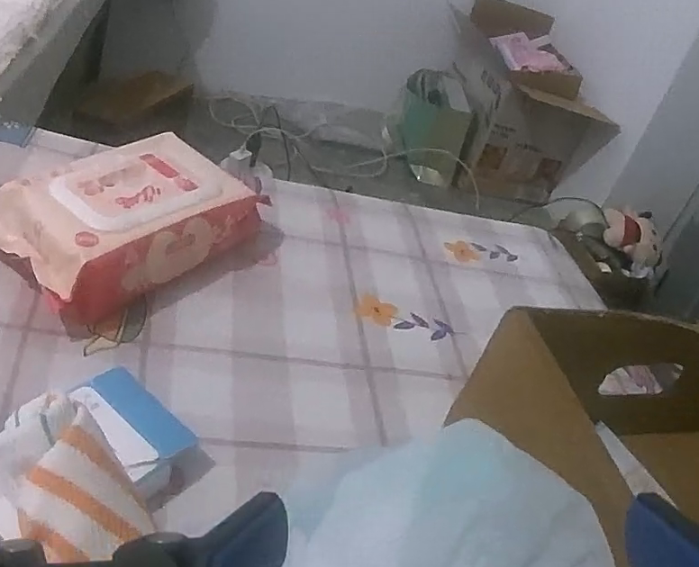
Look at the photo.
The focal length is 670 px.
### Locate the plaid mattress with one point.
(289, 310)

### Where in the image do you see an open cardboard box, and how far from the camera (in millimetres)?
(523, 364), 319 millimetres

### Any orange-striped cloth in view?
Yes.

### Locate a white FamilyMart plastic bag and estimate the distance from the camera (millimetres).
Not in frame.

